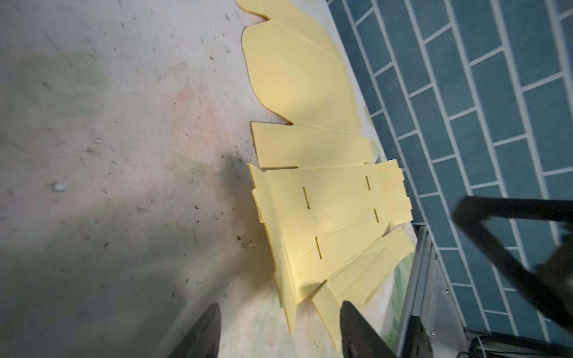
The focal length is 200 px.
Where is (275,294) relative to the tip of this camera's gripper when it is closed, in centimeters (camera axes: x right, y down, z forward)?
(-0.1, 1.9, 5.7)

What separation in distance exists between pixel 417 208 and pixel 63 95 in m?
0.555

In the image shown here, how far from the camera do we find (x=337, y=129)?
0.857ft

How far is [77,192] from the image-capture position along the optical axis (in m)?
0.092

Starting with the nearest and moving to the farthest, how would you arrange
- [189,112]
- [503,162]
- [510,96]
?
1. [189,112]
2. [510,96]
3. [503,162]

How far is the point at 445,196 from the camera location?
0.413 m

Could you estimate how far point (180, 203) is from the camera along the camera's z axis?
120 mm

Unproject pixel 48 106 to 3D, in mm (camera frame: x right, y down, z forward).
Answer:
(-104, -38, 91)

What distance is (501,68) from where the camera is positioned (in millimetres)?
303

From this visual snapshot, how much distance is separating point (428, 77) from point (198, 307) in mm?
470

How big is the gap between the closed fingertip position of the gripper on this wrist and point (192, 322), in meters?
0.052

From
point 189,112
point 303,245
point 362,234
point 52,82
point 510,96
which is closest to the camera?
point 52,82

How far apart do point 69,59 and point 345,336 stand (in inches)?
6.97

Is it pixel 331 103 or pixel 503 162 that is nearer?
pixel 331 103

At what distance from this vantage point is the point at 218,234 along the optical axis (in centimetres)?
13.1

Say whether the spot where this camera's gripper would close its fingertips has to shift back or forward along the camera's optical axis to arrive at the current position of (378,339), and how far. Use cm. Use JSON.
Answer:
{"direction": "back", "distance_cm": 2.4}

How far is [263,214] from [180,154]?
0.208 feet

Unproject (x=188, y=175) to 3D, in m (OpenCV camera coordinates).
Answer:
(-0.057, -0.012, 0.126)

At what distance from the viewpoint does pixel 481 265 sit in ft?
1.388

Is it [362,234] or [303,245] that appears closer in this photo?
[303,245]

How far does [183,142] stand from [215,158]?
2.2 cm

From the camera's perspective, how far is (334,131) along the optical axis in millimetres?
254

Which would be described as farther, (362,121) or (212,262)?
(362,121)

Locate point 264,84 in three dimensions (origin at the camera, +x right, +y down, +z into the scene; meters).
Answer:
(-0.014, -0.098, 0.189)

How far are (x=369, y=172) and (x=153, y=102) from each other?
0.288m

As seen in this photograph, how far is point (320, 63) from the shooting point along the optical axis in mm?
265

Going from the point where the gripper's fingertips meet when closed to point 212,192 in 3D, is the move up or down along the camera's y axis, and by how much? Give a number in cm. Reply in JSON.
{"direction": "up", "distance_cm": 5.3}
